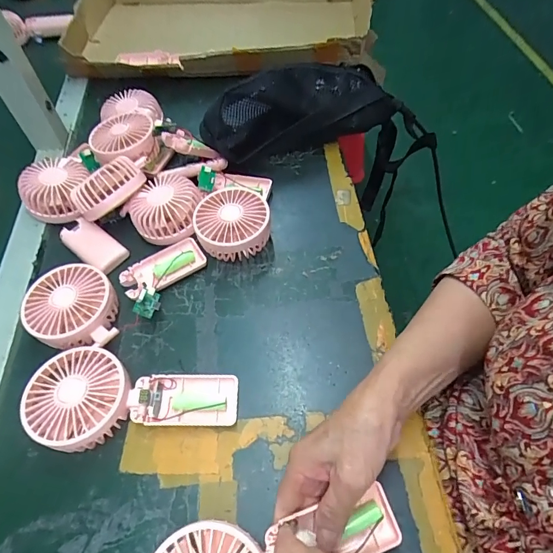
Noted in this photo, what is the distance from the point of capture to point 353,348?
401 mm

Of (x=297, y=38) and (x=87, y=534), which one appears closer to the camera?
(x=87, y=534)

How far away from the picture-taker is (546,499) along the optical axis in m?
0.227

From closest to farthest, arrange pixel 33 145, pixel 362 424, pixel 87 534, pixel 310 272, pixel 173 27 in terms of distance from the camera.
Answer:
pixel 362 424 < pixel 87 534 < pixel 310 272 < pixel 33 145 < pixel 173 27

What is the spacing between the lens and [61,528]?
0.330 m

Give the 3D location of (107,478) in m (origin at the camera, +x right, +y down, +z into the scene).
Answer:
(-0.148, 0.176, 0.349)

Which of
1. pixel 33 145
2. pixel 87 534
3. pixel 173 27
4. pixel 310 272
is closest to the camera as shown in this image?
pixel 87 534

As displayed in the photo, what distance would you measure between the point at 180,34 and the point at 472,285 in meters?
0.987

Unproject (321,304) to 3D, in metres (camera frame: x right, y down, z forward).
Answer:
(0.049, 0.030, 0.432)

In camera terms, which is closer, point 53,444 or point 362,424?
point 362,424

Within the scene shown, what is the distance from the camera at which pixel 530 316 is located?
10.47 inches

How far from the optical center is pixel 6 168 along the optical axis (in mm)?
607

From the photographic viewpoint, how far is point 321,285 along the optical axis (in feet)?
1.461

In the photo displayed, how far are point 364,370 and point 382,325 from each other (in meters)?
0.052

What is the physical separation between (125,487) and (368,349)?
0.830 feet

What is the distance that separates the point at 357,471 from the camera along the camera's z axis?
0.882 feet

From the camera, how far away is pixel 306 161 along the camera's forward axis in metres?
0.563

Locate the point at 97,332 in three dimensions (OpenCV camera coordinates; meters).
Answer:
(-0.178, 0.056, 0.400)

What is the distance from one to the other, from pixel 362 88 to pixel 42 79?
76.1 cm

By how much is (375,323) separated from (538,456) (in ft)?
0.630

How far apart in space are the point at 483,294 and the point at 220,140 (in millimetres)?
361

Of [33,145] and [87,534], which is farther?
[33,145]

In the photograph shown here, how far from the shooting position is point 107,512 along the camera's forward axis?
33.4 centimetres
